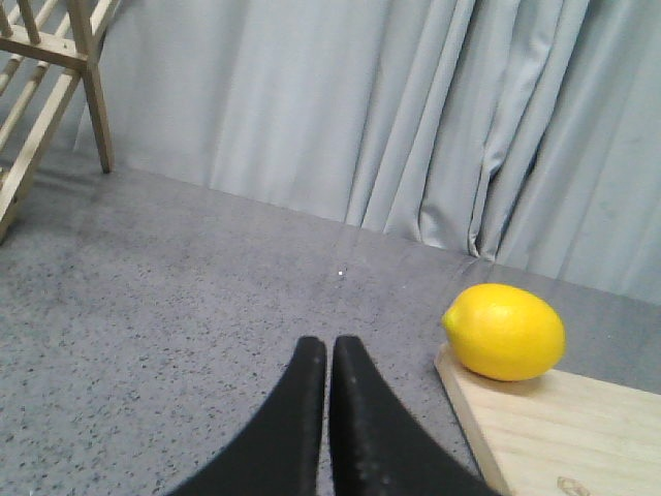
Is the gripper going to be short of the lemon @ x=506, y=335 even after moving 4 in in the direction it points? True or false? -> true
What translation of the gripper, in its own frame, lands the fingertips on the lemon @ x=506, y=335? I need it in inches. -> right 4.6, down 4.4 and forward 7.5
